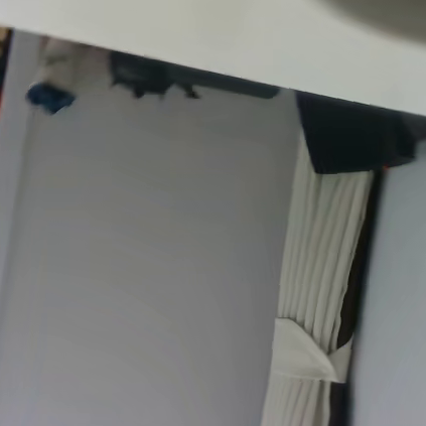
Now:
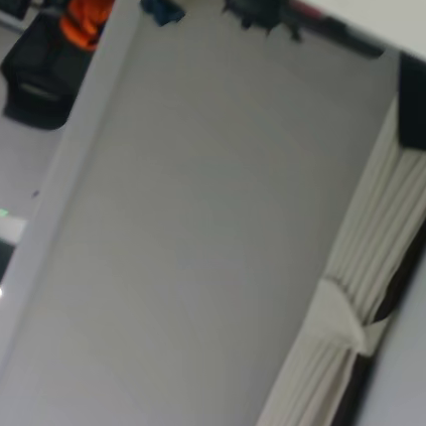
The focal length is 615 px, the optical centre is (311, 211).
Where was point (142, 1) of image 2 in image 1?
[28, 94]
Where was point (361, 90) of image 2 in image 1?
[267, 128]
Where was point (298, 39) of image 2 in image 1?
[195, 96]
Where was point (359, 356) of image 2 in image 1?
[332, 385]
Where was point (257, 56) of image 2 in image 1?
[158, 121]
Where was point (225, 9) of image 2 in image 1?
[114, 84]
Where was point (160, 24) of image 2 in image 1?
[52, 112]
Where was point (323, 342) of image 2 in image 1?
[295, 382]
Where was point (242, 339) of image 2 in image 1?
[214, 402]
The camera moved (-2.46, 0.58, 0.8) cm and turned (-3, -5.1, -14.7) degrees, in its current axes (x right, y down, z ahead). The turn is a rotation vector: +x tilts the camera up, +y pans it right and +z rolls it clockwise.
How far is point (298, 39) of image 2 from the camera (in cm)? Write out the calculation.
Same point in image 1: (195, 96)
Lens distortion: small
Without the rotation = (195, 96) rotated by (3, 5.1, 14.7) degrees = (286, 45)
Disparity in x = 286 − 298 = -12 px
Pixels from centre = 286 − 311 = -25 px
Depth = (focal length × move right − pixels from centre × move ahead) / disparity = (615 × (-2.46) − (-25) × 0.8) / (-12) = (-1512.9 − (-20)) / (-12) = -1492.9 / (-12) = 124.4 cm
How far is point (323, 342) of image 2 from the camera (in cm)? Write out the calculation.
Same point in image 1: (295, 382)
Lens distortion: small
Without the rotation = (295, 382) rotated by (3, 5.1, 14.7) degrees = (311, 345)
Disparity in x = 311 − 323 = -12 px
Pixels from centre = 311 − 311 = 0 px
Depth = (focal length × move right − pixels from centre × move ahead) / disparity = (615 × (-2.46) − 0 × 0.8) / (-12) = (-1512.9 − 0) / (-12) = -1512.9 / (-12) = 126.1 cm
